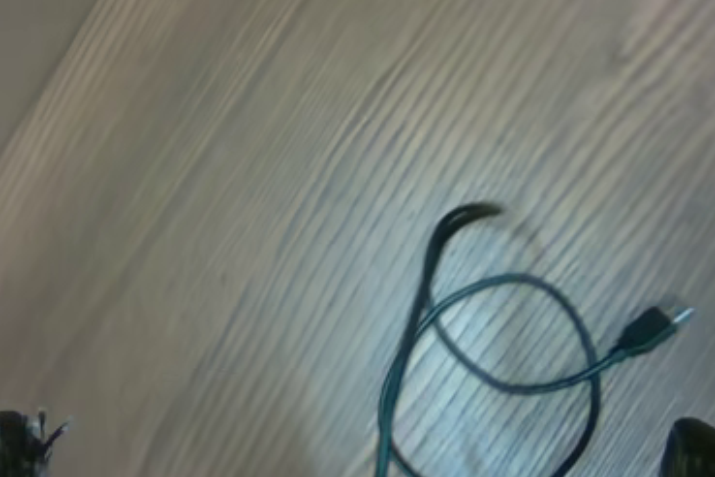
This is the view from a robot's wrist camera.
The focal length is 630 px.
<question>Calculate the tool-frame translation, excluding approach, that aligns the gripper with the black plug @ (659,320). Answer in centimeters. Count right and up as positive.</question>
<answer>(16.0, -11.9)</answer>
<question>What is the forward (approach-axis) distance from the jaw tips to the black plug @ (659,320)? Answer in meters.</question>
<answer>0.213</answer>
